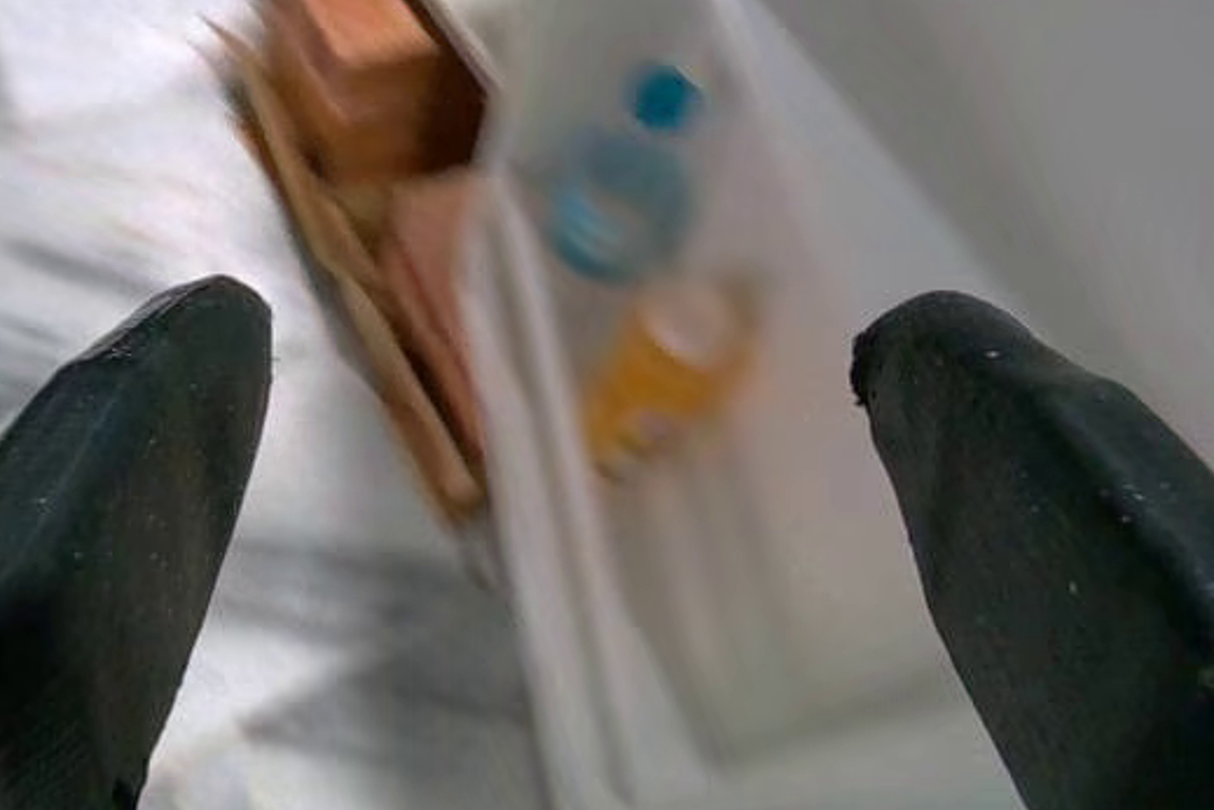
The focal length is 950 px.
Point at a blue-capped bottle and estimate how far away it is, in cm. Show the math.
Pixel: (618, 197)
Endpoints: (614, 283), (630, 91)
Span in the image = sqrt((630 - 614)^2 + (283 - 91)^2) = 193 px
Actual span: about 9.9 cm
Distance = focal length * actual span / span in the image = 950 * 9.9 / 193 = 48.7 cm
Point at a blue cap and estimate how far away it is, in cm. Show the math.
Pixel: (665, 101)
Endpoints: (636, 85), (692, 113)
Span in the image = sqrt((692 - 636)^2 + (113 - 85)^2) = 63 px
Actual span: about 2.8 cm
Distance = focal length * actual span / span in the image = 950 * 2.8 / 63 = 42.2 cm
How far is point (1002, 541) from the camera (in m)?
0.076
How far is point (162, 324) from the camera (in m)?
0.082
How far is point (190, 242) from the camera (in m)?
0.915
